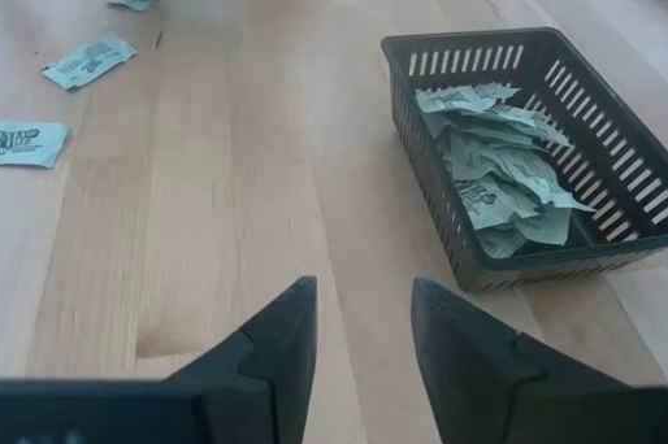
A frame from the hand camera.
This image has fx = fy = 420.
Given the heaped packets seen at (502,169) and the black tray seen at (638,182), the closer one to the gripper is the heaped packets.
